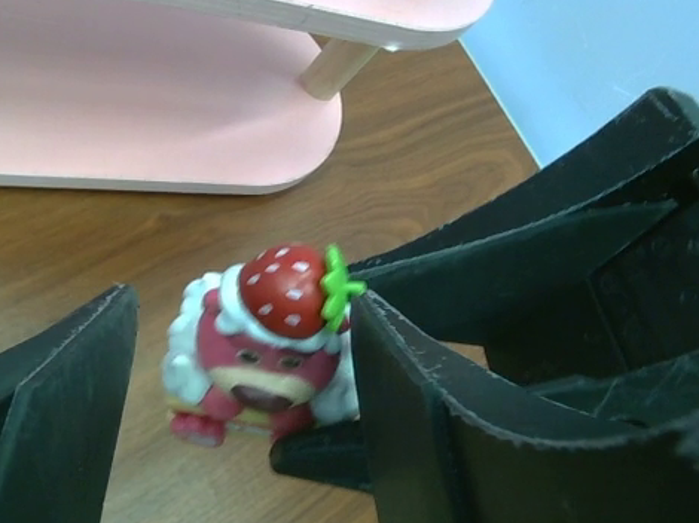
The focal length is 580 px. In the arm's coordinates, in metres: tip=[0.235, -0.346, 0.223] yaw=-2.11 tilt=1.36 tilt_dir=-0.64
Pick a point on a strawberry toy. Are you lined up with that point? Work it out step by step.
Strawberry toy: at (265, 348)
Spot straight below the gripper: (242, 306)
Offset right in the image ≈ -0.001 m
Offset up in the image ≈ -0.016 m
Image right, in the arm's axes = (cos(yaw), sin(yaw)) = (cos(-2.11), sin(-2.11)) = (-0.513, -0.858)
Image up, in the arm's axes = (-sin(yaw), cos(yaw)) = (0.858, -0.513)
Move = offset right × image right + offset up × image up = -0.001 × (-0.513, -0.858) + (-0.016) × (0.858, -0.513) = (-0.013, 0.009) m
Target = tip + move = (0.235, -0.346) + (-0.013, 0.009) = (0.222, -0.337) m
Distance to move = √((-0.013)² + 0.009²) = 0.016 m
Lined up (within 0.02 m)? 0.016 < 0.02, so yes
